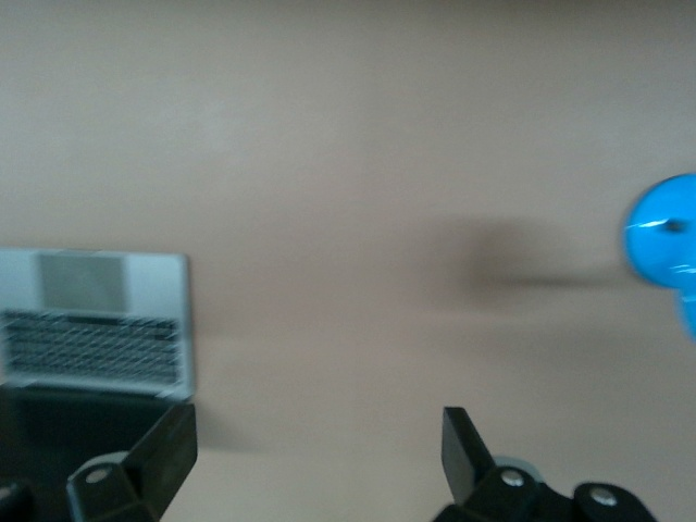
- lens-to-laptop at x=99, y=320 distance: 60 cm
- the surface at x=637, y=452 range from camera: 57 cm
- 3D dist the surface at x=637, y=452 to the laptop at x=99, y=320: 77 cm
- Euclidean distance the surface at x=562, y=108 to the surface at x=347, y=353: 41 cm
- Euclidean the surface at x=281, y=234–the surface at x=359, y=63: 23 cm
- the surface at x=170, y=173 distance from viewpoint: 55 cm
